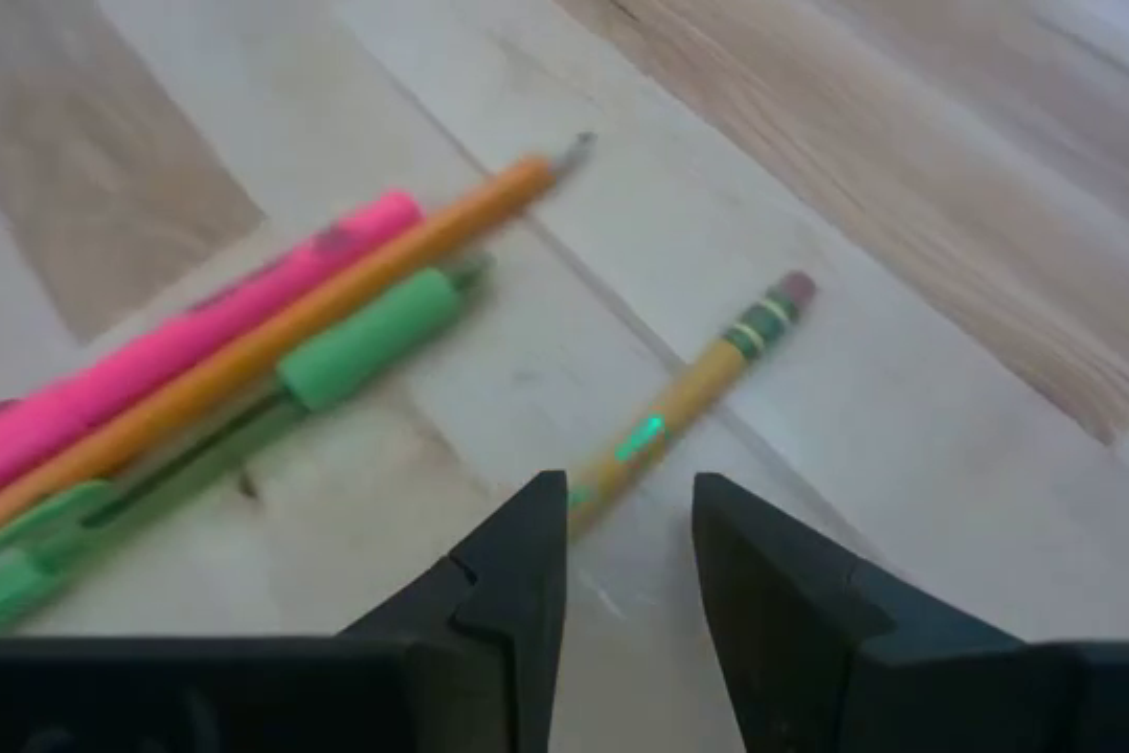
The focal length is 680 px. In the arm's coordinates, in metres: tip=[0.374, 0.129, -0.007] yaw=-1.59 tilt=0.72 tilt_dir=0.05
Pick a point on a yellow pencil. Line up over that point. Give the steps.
Yellow pencil: at (701, 388)
Where the gripper would land: (631, 507)
Gap right in the picture ≈ 0.014 m
Gap up in the picture ≈ 0.022 m
Picture right, in the arm's axes = (cos(yaw), sin(yaw)) = (cos(-1.59), sin(-1.59)) = (-0.019, -1.000)
Picture up, in the arm's axes = (-sin(yaw), cos(yaw)) = (1.000, -0.019)
Move = gap right × picture right + gap up × picture up = 0.014 × (-0.019, -1.000) + 0.022 × (1.000, -0.019) = (0.022, -0.014) m
New position = tip + move = (0.374, 0.129) + (0.022, -0.014) = (0.396, 0.115) m
Length of the move = √(0.022² + (-0.014)²) = 0.026 m
Lined up before moving (within 0.02 m)? 0.026 ≥ 0.02, so no
